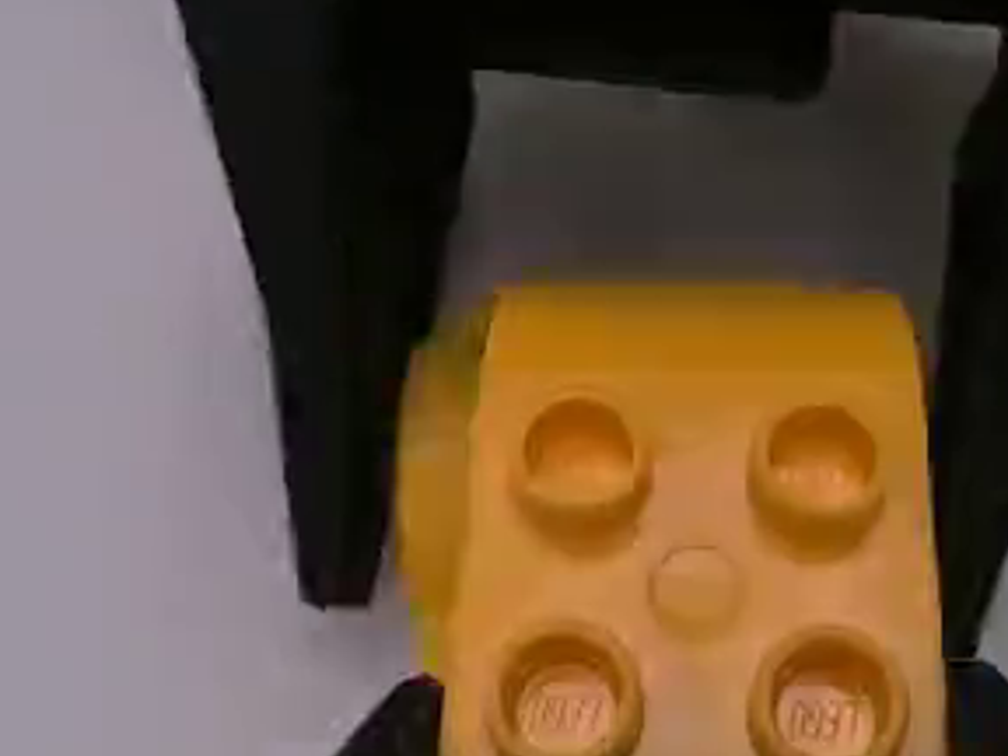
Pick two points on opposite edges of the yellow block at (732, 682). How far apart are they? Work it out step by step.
Physical span: about 3.1 cm
Edges: (450, 695), (939, 673)
Apparent span = sqrt((939 - 450)^2 + (695 - 673)^2) = 489 px
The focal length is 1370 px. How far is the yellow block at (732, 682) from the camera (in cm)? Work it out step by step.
Distance from the camera = focal length * physical span / apparent span = 1370 * 3.1 / 489 = 8.7 cm
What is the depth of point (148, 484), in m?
0.183
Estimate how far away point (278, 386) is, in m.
0.148
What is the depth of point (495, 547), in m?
0.091
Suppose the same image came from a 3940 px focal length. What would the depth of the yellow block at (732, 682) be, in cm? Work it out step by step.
Distance from the camera = focal length * physical span / apparent span = 3940 * 3.1 / 489 = 25.0 cm
